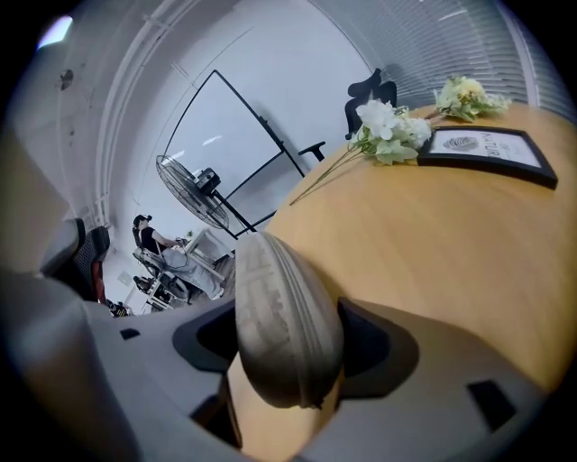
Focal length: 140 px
Q1. Please report the distance between the lens and point (186, 237).
(A) 868 cm (B) 92 cm (C) 194 cm (D) 410 cm
A1. (C)

Q2. Camera-to-case at (284, 315) range?
(A) 4 cm (B) 9 cm (C) 6 cm
A2. (C)

Q3. What's the depth of point (279, 253) in this frame?
(A) 15 cm (B) 25 cm (C) 6 cm (D) 9 cm
A3. (D)

Q4. Could you estimate how far point (306, 309) is from the camera?
(A) 10 cm (B) 6 cm
A4. (B)

Q5. Tell me the distance from the camera to point (281, 228).
(A) 27 cm (B) 14 cm (C) 8 cm
A5. (A)

Q6. Depth estimate for point (301, 223), please.
(A) 24 cm (B) 12 cm (C) 6 cm (D) 3 cm
A6. (A)

Q7. what is distance of point (404, 160) to the camera
(A) 31 cm (B) 16 cm (C) 113 cm (D) 59 cm
A7. (B)

Q8. What is the direct line distance between point (279, 253) and the case at (284, 315)?
(A) 2 cm (B) 4 cm
A8. (B)

